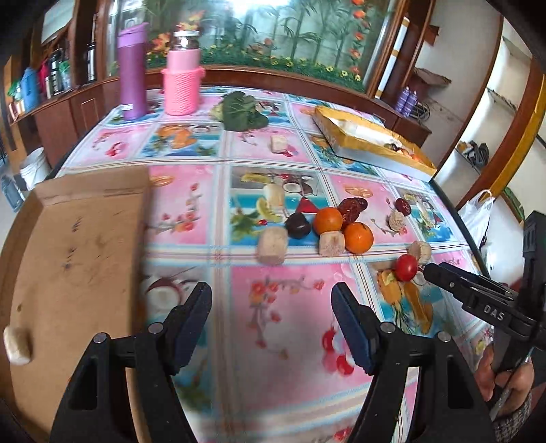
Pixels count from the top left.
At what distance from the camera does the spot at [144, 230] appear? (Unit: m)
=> 0.186 m.
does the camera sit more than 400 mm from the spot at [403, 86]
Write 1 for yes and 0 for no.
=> 1
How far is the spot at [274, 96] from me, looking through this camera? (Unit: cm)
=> 48.0 cm.
